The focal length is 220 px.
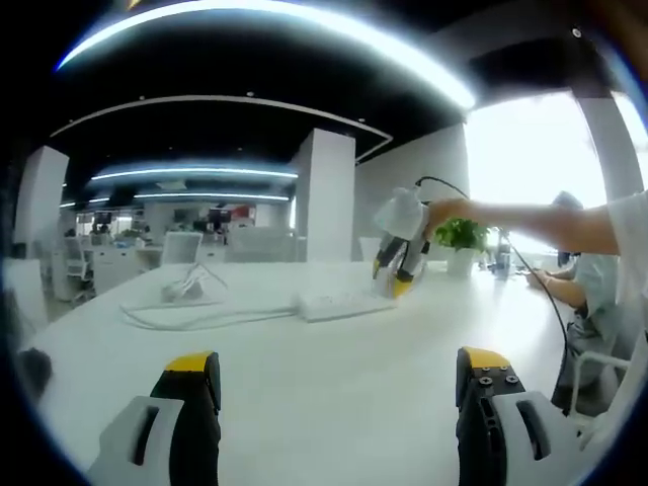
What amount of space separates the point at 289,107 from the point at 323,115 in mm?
477

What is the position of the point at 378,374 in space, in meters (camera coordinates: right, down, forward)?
(0.045, 0.121, 0.192)

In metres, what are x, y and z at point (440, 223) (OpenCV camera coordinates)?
(0.189, -0.057, 0.342)

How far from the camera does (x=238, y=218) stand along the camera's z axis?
14.273ft

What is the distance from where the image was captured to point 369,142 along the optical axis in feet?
10.233

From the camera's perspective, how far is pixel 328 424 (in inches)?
4.80

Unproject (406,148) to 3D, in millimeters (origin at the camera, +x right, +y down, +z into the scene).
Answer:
(1084, -1598, 2791)

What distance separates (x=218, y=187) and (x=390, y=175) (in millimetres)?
3565

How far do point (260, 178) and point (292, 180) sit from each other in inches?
28.44

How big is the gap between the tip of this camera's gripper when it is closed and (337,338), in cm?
16.4

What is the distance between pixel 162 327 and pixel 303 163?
10.340 feet

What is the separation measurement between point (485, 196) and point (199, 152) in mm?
4437

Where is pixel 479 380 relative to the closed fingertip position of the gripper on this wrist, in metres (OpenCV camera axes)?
(0.063, 0.002, -0.062)

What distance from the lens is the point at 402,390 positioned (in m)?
0.162

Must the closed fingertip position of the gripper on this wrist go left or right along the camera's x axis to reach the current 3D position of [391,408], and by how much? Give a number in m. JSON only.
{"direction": "right", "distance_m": 0.050}

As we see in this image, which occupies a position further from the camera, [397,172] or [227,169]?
[227,169]

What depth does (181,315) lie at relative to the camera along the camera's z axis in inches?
11.18

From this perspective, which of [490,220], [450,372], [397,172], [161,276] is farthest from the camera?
[397,172]

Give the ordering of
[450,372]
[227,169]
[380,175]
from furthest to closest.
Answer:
[227,169]
[380,175]
[450,372]

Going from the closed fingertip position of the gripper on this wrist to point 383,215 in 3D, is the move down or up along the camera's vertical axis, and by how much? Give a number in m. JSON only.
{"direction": "up", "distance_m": 0.115}

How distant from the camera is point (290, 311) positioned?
1.217ft

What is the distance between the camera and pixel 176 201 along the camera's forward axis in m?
3.700

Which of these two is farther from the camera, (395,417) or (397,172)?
(397,172)

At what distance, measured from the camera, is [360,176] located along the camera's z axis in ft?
12.816

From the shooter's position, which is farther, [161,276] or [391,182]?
[391,182]

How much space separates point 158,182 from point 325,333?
5232 mm

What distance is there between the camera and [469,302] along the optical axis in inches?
17.07
